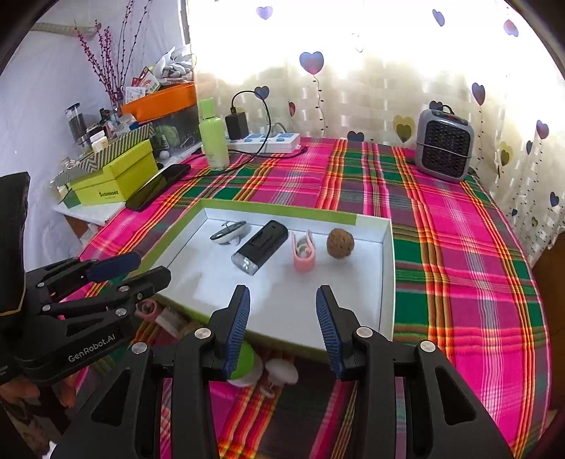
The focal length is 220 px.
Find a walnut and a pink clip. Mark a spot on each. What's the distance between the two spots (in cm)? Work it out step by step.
Walnut: pixel (340, 243), depth ≈ 20.8 cm
Pink clip: pixel (303, 249), depth ≈ 21.8 cm
Difference in the image plane ≈ 3.6 cm
Depth difference = 21.8 - 20.8 = 1.0 cm
Total distance = √(difference in the image plane² + depth difference²) = √(3.6² + 1.0²) = 3.7 cm
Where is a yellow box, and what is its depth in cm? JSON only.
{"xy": [112, 184], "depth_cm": 36.8}
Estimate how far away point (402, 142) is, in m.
0.470
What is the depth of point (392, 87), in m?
0.390
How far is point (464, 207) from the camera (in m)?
0.263
